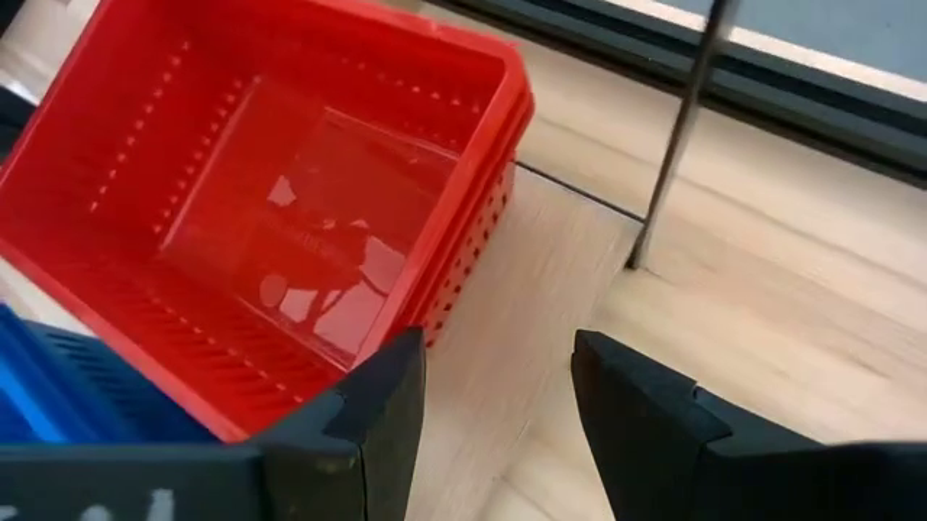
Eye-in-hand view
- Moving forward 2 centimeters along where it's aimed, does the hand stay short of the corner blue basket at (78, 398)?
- yes
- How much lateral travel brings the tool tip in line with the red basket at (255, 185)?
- 10 centimeters left
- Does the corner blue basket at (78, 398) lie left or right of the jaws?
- left
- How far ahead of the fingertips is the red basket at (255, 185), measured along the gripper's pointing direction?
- 11 centimeters
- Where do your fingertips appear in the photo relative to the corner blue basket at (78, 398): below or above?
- above
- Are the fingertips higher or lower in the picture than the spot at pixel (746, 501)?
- higher
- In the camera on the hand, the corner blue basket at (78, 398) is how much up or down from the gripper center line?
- 4 centimeters down
